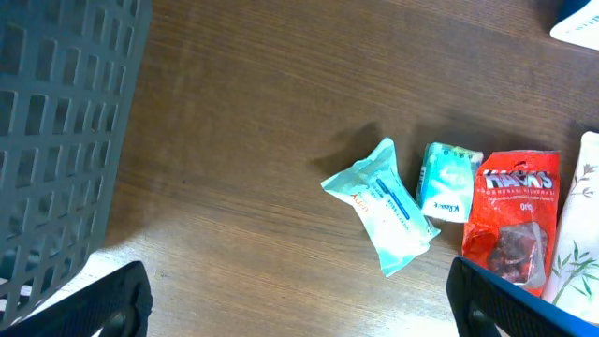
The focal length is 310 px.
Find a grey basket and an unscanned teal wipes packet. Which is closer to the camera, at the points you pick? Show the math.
Grey basket: pixel (73, 40), depth ~ 21.7 cm
Unscanned teal wipes packet: pixel (367, 185), depth ~ 30.4 cm
Depths: 21.7 < 30.4
Closer: grey basket
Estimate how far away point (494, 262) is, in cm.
31.4
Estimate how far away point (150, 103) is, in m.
0.343
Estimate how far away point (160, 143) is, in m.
0.347
